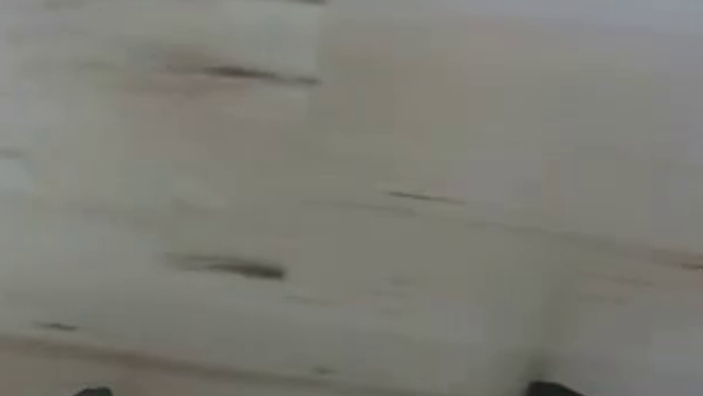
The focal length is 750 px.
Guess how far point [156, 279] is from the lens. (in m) 0.104 m.
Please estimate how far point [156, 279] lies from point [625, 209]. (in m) 0.064 m.
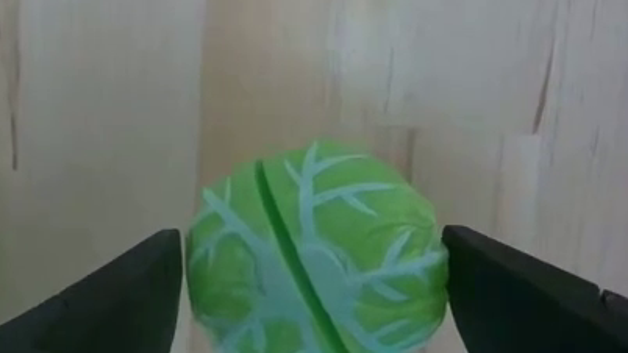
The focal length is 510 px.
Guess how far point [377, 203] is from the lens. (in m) 0.093 m.
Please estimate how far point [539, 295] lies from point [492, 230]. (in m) 0.059 m.
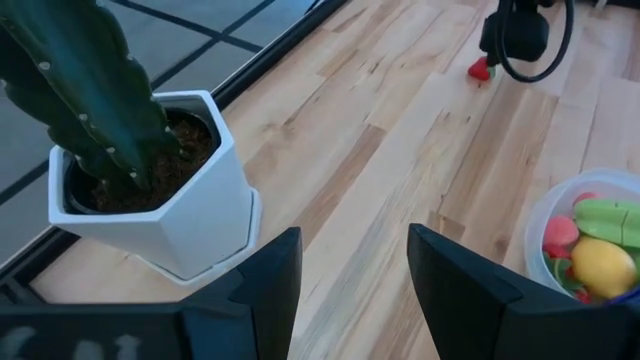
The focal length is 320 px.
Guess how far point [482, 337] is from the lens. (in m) 0.064 m.
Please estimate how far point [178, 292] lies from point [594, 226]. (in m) 0.407 m.
